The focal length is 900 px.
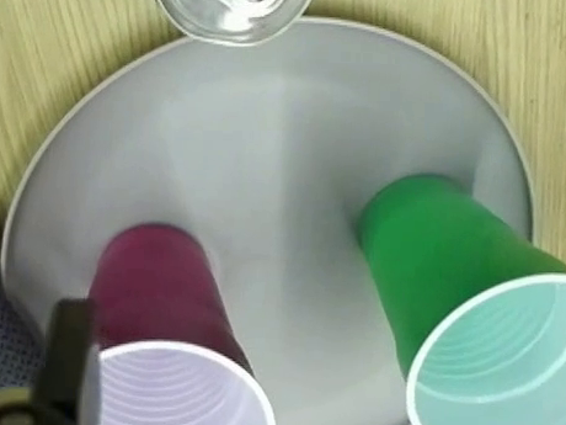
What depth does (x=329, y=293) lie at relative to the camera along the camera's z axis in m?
0.473

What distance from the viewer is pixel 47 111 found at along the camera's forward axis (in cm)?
40.6

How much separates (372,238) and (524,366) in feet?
0.288

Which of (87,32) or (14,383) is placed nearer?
(87,32)

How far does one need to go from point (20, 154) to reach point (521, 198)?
0.247 meters

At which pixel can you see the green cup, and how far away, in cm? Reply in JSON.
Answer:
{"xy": [458, 258], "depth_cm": 36.9}

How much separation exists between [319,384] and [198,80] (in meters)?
0.187

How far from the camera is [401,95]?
42.7 cm

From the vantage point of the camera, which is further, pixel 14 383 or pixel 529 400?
pixel 14 383

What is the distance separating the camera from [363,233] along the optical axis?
448mm

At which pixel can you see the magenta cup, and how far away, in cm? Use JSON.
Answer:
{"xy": [165, 295], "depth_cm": 36.6}

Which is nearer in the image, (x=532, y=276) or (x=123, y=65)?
(x=532, y=276)

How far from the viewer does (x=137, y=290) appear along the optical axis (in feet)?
1.214

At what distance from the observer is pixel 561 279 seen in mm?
347

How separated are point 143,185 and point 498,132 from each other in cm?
17.1

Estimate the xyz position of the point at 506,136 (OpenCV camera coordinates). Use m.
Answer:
(0.104, -0.036, 0.448)

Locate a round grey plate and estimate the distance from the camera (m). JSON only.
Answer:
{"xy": [263, 117], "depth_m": 0.421}

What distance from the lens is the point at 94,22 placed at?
392mm

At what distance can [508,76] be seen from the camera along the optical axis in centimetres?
43.9

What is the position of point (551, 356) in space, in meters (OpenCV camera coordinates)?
(0.109, 0.060, 0.388)
